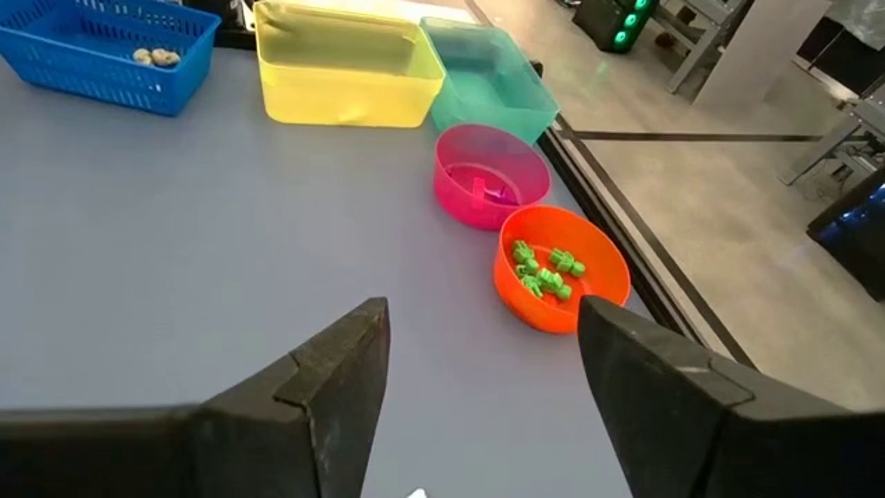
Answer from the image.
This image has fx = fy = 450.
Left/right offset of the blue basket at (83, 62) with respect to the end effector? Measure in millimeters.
310 left
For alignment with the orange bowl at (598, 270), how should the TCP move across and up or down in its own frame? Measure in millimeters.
133 right; 112 down
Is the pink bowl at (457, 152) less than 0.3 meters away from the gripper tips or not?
no
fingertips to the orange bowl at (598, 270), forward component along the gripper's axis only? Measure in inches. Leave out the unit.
11.1
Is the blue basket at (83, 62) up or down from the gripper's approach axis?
up
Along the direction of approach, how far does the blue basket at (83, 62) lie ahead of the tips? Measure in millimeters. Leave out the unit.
304
